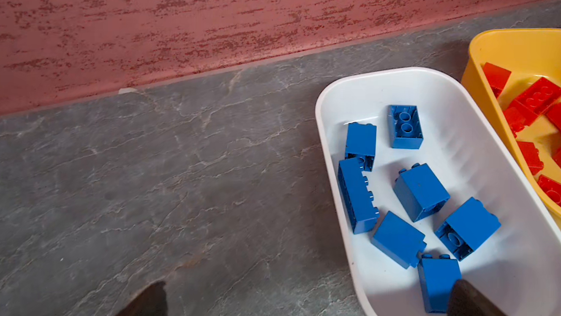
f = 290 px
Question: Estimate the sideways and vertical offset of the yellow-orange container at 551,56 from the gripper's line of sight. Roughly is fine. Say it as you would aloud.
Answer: Thirty-two centimetres right, one centimetre up

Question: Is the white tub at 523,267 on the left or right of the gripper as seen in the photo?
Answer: Right

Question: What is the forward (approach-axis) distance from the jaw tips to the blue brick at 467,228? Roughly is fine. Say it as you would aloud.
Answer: Thirteen centimetres

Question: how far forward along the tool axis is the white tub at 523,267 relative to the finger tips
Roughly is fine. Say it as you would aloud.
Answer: Eleven centimetres

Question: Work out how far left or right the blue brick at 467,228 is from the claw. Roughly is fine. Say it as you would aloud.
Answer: Fourteen centimetres right

